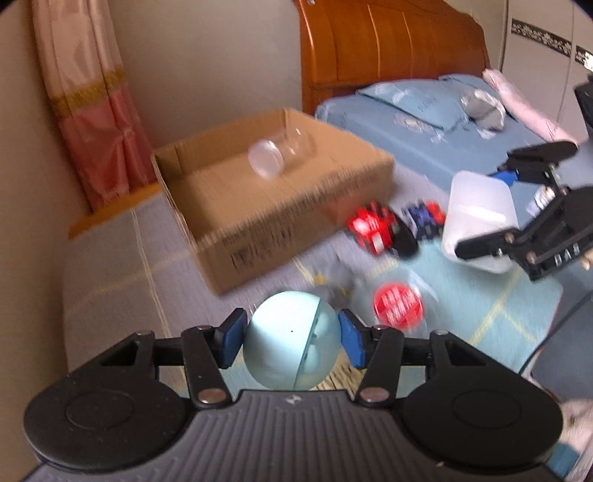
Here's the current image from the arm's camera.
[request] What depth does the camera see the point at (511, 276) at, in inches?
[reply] 10.5 in
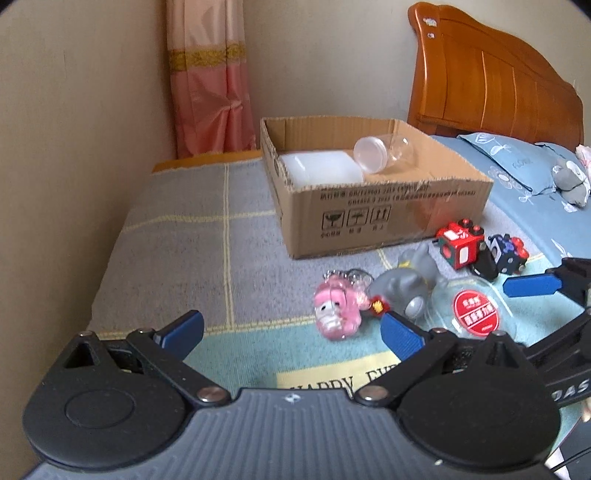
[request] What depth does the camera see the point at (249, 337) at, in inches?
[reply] 7.9 in
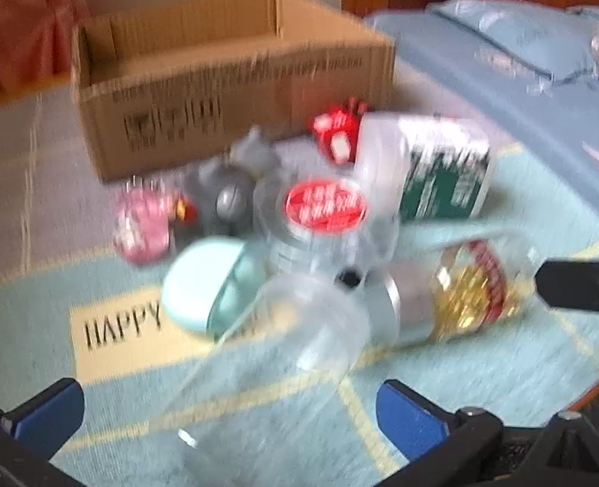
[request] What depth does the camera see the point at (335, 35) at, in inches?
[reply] 16.4 in
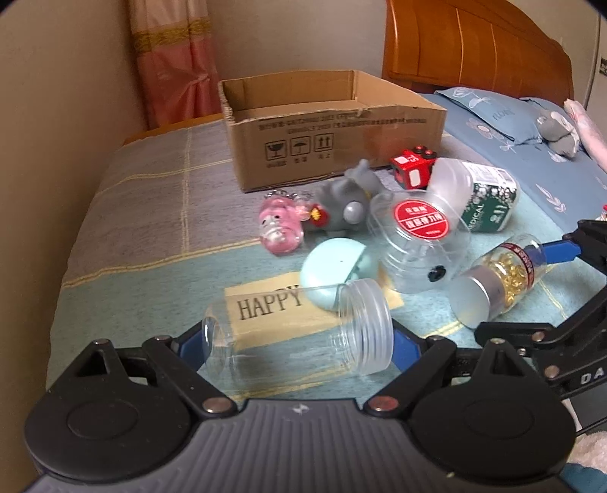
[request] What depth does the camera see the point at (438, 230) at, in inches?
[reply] 7.3 in
